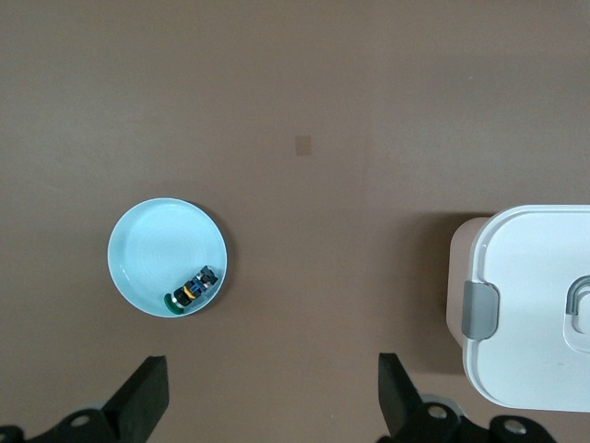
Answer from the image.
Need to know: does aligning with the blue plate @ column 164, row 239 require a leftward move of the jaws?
Yes
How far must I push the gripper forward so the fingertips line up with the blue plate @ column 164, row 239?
Roughly 397 millimeters
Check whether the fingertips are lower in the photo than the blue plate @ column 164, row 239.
Yes
